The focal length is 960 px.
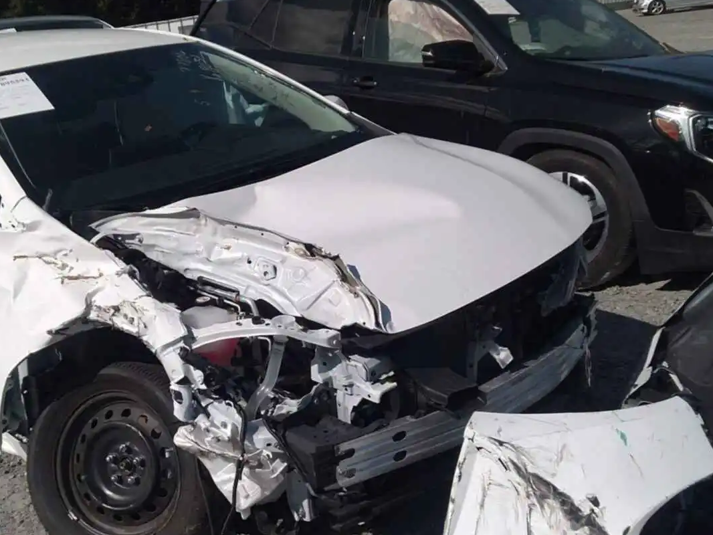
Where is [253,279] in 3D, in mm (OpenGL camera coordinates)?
(-332, -38, -3072)

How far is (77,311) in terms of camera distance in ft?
10.3

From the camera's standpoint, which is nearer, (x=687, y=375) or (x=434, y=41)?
(x=687, y=375)

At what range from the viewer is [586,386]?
3.78 meters

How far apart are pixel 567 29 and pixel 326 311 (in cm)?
417

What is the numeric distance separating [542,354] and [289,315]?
3.30 feet

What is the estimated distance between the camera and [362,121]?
4695mm

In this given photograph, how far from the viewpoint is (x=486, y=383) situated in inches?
126

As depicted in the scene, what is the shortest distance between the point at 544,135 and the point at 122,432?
3.36 m

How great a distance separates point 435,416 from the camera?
3036 millimetres

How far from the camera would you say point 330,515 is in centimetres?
299

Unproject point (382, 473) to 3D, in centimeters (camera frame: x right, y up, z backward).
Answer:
(8, -64, -295)

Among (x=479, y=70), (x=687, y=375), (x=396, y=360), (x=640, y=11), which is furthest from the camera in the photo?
(x=640, y=11)

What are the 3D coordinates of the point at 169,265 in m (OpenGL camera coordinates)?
(-0.63, 0.01, -3.21)

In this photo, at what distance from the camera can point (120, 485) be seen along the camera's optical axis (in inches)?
133

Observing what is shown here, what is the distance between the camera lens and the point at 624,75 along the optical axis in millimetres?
5670

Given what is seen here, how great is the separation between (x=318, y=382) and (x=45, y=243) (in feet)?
3.68

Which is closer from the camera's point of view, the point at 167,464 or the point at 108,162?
the point at 167,464

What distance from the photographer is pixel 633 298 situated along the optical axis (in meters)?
5.69

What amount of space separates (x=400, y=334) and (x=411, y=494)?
56 cm

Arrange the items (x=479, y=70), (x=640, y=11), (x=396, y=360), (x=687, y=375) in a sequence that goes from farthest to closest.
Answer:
(x=640, y=11), (x=479, y=70), (x=687, y=375), (x=396, y=360)

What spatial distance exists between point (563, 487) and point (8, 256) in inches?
80.5

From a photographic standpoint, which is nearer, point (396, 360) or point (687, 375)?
point (396, 360)
